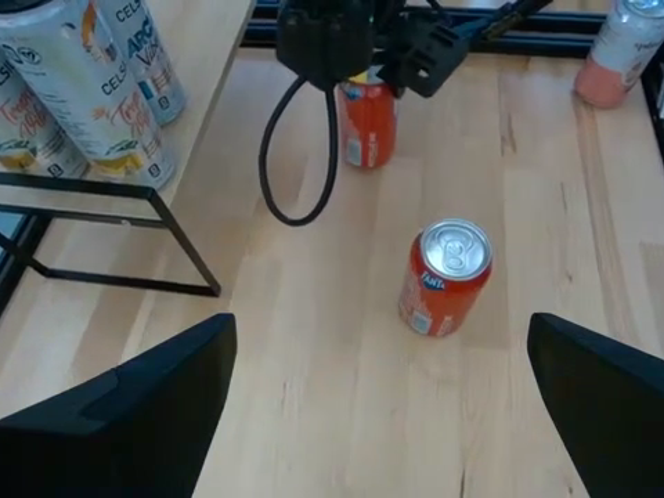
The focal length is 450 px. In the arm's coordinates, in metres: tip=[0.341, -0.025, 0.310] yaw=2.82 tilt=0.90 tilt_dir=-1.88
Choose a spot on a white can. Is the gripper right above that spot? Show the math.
White can: pixel (50, 33)
Going straight down, the gripper lands at: (357, 470)
Error right in the picture: about -0.158 m
Error up in the picture: about 0.175 m
Picture right, in the arm's axes = (cos(yaw), sin(yaw)) = (cos(2.82), sin(2.82)) = (-0.949, 0.316)
Picture up, in the arm's axes = (-sin(yaw), cos(yaw)) = (-0.316, -0.949)
Move = error right * picture right + error up * picture up = -0.158 * (-0.949, 0.316) + 0.175 * (-0.316, -0.949) = (0.095, -0.216) m
Goal = tip + move = (0.341, -0.025) + (0.095, -0.216) = (0.436, -0.241) m
Length of the move = sqrt(0.095^2 + (-0.216)^2) = 0.236 m
Lined up (within 0.02 m)? 0.236 >= 0.02, so no
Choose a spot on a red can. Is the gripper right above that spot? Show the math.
Red can: pixel (367, 101)
Going straight down, the gripper lands at: (357, 470)
Error right in the picture: about 0.016 m
Error up in the picture: about 0.323 m
Picture right, in the arm's axes = (cos(yaw), sin(yaw)) = (cos(2.82), sin(2.82)) = (-0.949, 0.316)
Picture up, in the arm's axes = (-sin(yaw), cos(yaw)) = (-0.316, -0.949)
Move = error right * picture right + error up * picture up = 0.016 * (-0.949, 0.316) + 0.323 * (-0.316, -0.949) = (-0.117, -0.301) m
Goal = tip + move = (0.341, -0.025) + (-0.117, -0.301) = (0.224, -0.326) m
Length of the move = sqrt((-0.117)^2 + (-0.301)^2) = 0.323 m
Lined up (within 0.02 m)? 0.323 >= 0.02, so no
